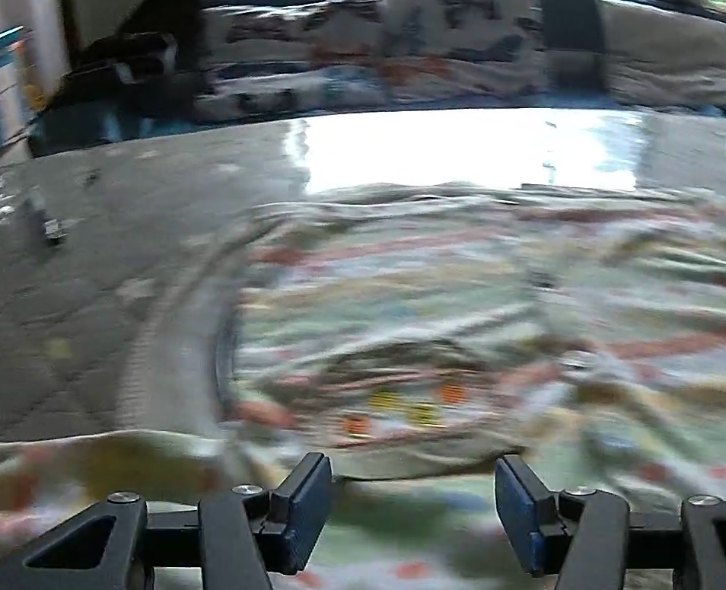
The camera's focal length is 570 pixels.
As far as I can tell, the spot at pixel [316, 440] is nine inches from the camera.
Comparing the spot at pixel [197, 88] with the spot at pixel [191, 459], the object at greater depth is the spot at pixel [197, 88].
In this image, the depth of the spot at pixel [0, 535] is roughly seven inches.
From the lens, the spot at pixel [37, 319] is about twelve inches away.
The segment joining the spot at pixel [227, 65] and the spot at pixel [316, 440] has a length of seventy inches.
Along the viewing axis, the spot at pixel [227, 65] lies beyond the spot at pixel [42, 504] by sixty-one inches.
The real-world distance between the spot at pixel [197, 88] and the spot at pixel [191, 459] is approximately sixty-seven inches.
